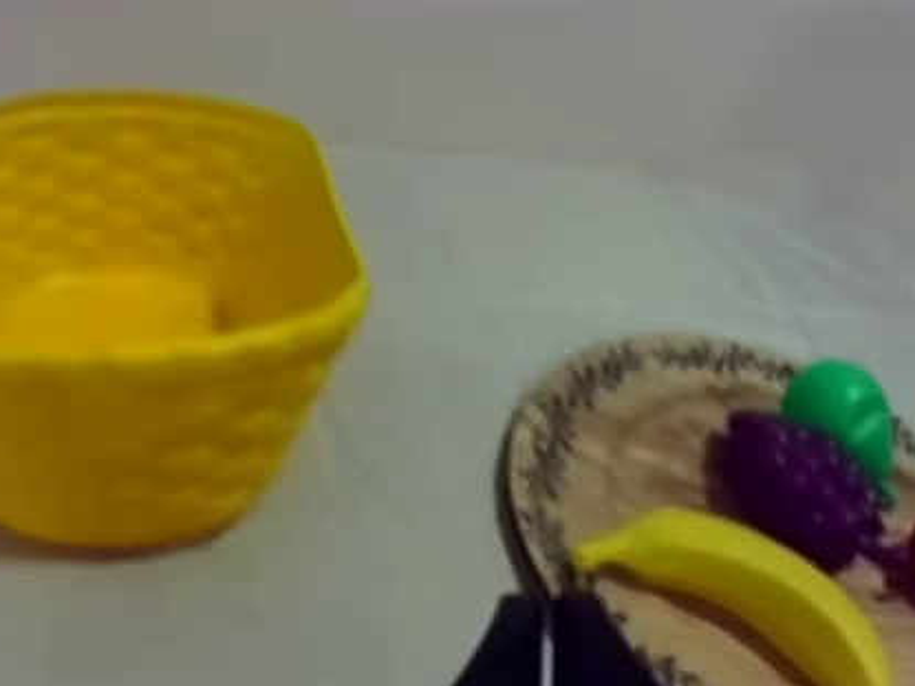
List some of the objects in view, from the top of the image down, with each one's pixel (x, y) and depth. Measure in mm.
1. green toy fruit: [843, 400]; 458 mm
2. purple toy grapes: [790, 481]; 405 mm

